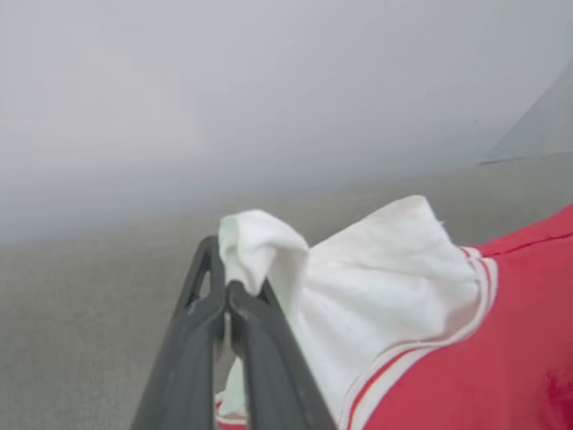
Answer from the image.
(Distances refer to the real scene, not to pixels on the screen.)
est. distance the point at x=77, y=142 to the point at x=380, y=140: 15.0 inches.
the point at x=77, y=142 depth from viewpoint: 14.5 inches.
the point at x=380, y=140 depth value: 20.6 inches.
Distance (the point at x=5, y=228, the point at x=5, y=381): 9.6 inches.
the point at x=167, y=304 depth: 13.1 inches.
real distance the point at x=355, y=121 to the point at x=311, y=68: 4.3 inches.
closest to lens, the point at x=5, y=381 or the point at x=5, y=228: The point at x=5, y=381.
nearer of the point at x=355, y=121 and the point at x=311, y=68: The point at x=311, y=68.
